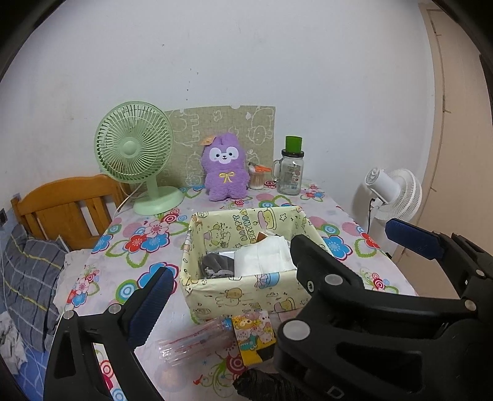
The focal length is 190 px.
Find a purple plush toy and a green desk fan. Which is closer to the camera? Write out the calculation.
Purple plush toy: pixel (223, 158), depth ≈ 54.9 cm
Green desk fan: pixel (134, 137), depth ≈ 35.1 cm
Comparison: 35.1 < 54.9
Answer: green desk fan
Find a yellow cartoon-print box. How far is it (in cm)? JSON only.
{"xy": [211, 298], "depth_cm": 20.7}
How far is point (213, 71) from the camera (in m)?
0.48
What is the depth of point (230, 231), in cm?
33.5
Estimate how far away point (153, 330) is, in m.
0.22
